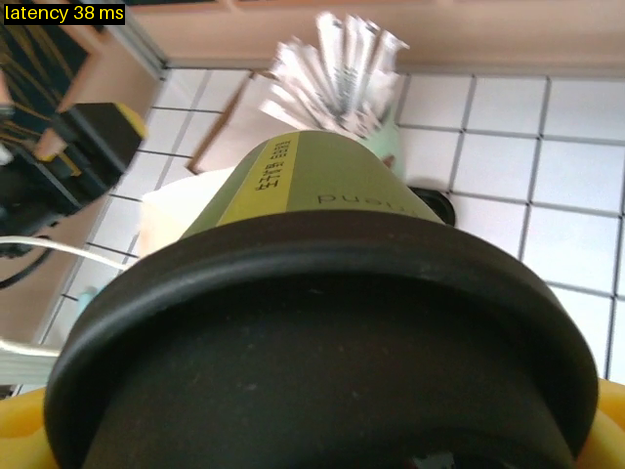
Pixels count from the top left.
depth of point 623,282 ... 17.0 inches
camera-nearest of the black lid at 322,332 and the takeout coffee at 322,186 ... the black lid
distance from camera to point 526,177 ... 19.9 inches
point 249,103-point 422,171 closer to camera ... point 422,171
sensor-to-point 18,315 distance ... 25.3 inches
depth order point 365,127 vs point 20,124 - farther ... point 20,124
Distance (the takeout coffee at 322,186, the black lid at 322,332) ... 1.4 inches
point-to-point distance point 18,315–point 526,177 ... 32.2 inches
